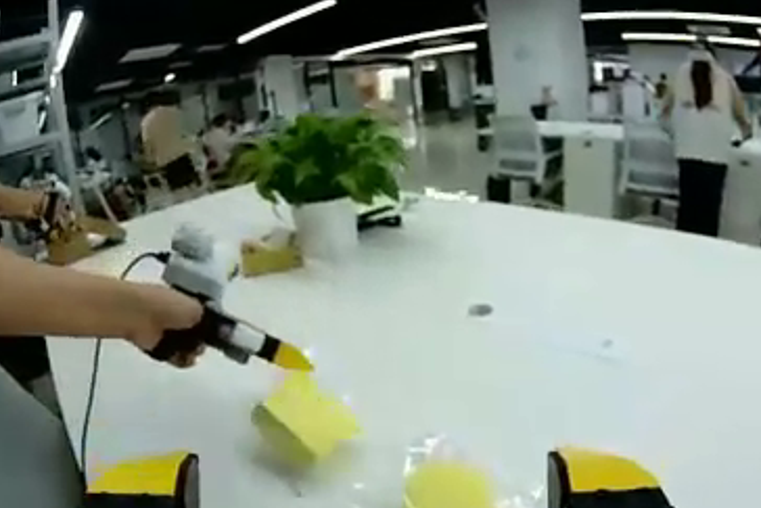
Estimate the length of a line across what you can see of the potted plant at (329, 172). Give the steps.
True span ~ 26.8 cm
Edges: (291, 206), (384, 126)
Span in pixels = sqrt((384 - 291)**2 + (206 - 126)**2) = 123 px
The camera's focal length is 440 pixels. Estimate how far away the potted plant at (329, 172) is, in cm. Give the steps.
Depth = focal length * true span / span in pixels = 440 * 26.8 / 123 = 95.9 cm
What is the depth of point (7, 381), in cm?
41.6
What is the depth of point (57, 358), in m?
0.647
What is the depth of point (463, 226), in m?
1.080
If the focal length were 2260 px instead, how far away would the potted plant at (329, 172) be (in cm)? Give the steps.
Depth = focal length * true span / span in pixels = 2260 * 26.8 / 123 = 492.4 cm
